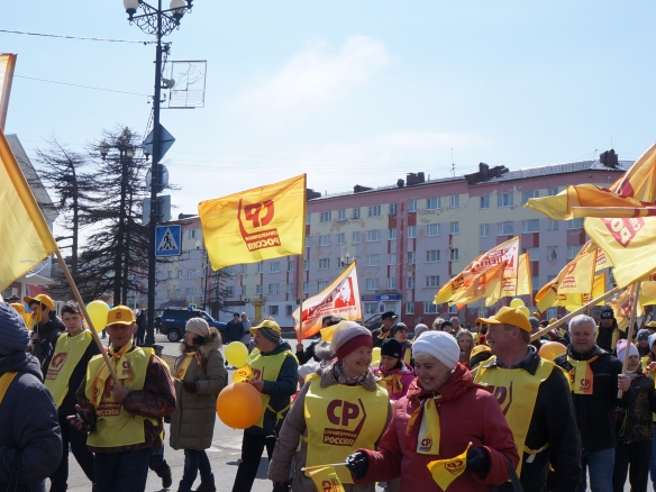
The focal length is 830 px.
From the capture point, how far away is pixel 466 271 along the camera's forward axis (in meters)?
18.5

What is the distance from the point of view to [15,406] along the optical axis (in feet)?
11.6

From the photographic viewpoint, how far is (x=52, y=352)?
840 centimetres

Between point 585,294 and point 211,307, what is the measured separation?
200ft

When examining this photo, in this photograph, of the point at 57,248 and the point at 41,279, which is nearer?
the point at 57,248

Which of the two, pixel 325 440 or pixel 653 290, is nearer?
pixel 325 440

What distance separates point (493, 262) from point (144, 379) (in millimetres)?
13124

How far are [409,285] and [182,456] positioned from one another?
62.9 meters

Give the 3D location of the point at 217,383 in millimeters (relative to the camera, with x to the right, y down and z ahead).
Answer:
(-1098, 1366, 8135)

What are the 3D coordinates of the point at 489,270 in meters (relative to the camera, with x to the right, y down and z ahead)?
(3.43, 0.52, 17.94)

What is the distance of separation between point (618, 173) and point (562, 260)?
8.14 metres

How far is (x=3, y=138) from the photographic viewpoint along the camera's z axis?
5.05 metres

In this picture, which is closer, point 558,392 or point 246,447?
point 558,392

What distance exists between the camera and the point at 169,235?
54.4ft

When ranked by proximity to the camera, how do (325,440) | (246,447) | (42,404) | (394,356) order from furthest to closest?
(246,447)
(394,356)
(325,440)
(42,404)

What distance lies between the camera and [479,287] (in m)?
18.0

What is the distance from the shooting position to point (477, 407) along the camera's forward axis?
3.95 m

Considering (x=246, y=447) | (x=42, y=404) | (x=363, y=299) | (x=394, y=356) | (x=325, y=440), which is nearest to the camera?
(x=42, y=404)

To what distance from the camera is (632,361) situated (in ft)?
24.6

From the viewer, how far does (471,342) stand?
11.2m

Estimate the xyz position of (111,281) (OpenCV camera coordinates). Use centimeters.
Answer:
(-845, 138, 3190)

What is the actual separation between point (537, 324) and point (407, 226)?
60612 mm

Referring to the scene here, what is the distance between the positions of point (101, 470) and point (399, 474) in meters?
2.44
